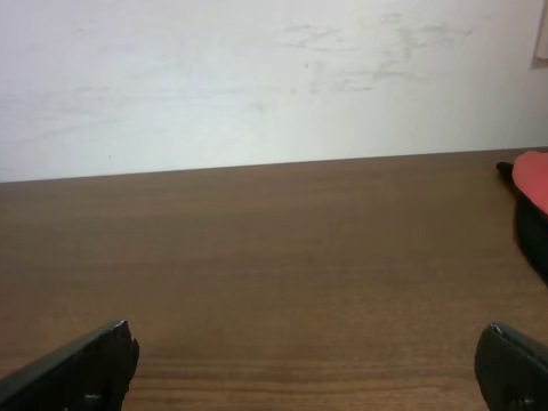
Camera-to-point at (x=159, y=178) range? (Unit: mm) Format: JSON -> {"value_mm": 633}
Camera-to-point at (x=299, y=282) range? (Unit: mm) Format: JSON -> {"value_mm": 368}
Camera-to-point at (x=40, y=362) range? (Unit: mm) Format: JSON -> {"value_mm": 72}
